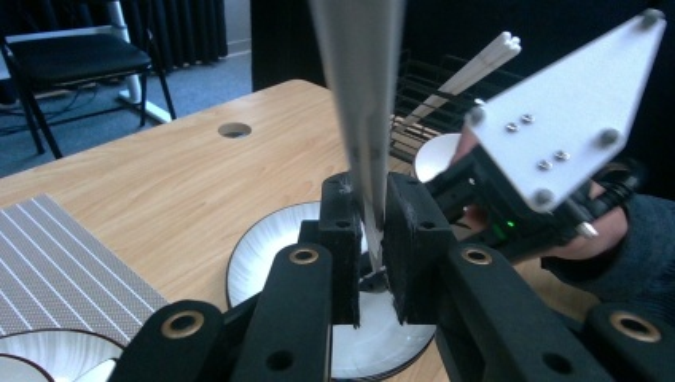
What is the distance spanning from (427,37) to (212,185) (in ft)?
3.85

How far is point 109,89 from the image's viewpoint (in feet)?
6.21

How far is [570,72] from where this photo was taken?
0.484 ft

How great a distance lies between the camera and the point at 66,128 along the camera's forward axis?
1.56m

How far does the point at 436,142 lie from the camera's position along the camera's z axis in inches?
14.50

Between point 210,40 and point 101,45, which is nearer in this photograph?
point 101,45

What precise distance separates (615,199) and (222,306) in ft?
0.93

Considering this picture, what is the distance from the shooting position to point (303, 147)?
1.686ft

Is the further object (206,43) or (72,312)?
(206,43)

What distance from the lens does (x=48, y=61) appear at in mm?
1100

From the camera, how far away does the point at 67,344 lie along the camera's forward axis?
0.747 ft

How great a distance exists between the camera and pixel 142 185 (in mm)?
401

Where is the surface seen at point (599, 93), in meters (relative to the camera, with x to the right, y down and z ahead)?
(0.109, -0.041, 0.142)

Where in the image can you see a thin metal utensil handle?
[362,120]

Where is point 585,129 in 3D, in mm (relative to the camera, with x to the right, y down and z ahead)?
(101, -25, 140)

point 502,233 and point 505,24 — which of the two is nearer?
point 502,233

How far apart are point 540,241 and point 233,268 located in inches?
8.55

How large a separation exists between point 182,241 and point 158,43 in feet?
7.00
